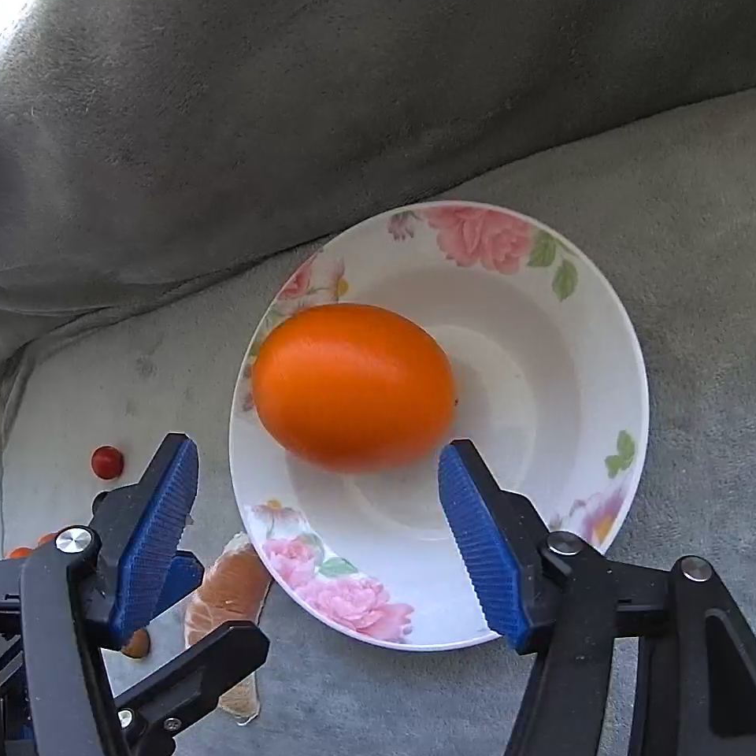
How far should the jaws open to grab the orange at (351, 384), in cm? About 7.7 cm.
What's the z-distance of the glossy white glazed floral plate from the camera, in cm? About 17.2 cm.
what's the real distance the orange at (351, 384) to the glossy white glazed floral plate at (539, 342)
Use cm. About 7.5 cm.
